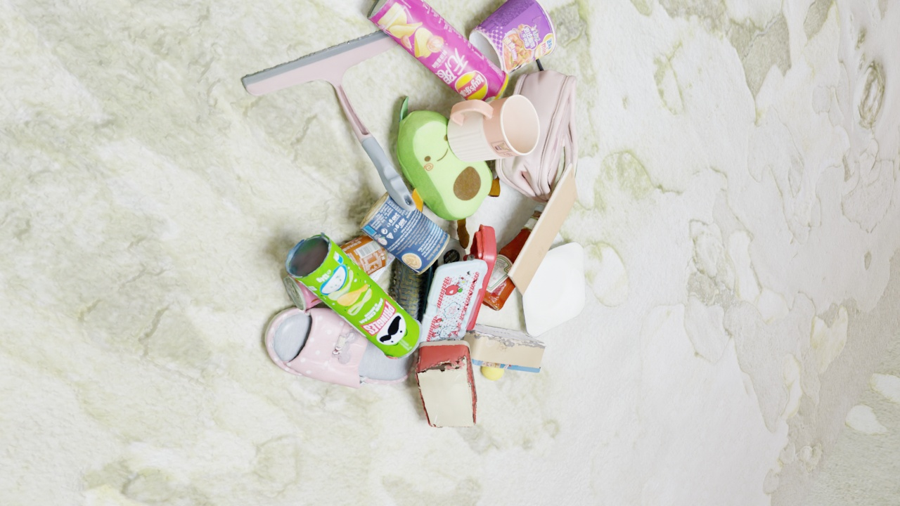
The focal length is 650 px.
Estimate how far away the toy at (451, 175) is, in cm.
99.1
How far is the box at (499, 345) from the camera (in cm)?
115.1
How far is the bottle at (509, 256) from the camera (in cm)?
114.3
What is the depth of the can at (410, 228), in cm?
92.5
